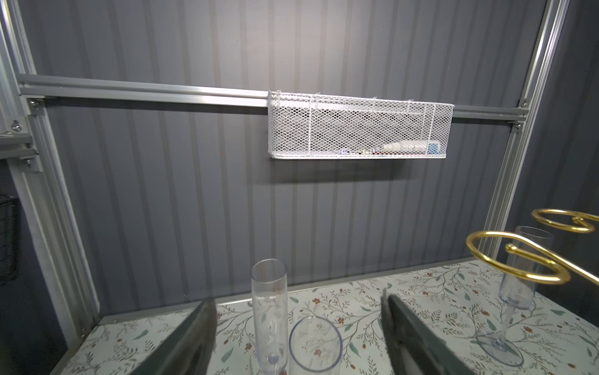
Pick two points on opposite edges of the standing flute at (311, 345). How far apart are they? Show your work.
Real size ~ 4.6 cm
Edges: (289, 345), (343, 345)
Size in the image = 343 - 289 = 54 px
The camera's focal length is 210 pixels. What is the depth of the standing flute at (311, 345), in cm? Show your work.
Distance = focal length * real size / size in the image = 210 * 4.6 / 54 = 17.9 cm
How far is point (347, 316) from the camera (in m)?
0.50
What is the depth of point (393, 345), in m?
0.08
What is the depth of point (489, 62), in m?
0.58
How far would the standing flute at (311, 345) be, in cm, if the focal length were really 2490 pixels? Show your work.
Distance = focal length * real size / size in the image = 2490 * 4.6 / 54 = 212.1 cm
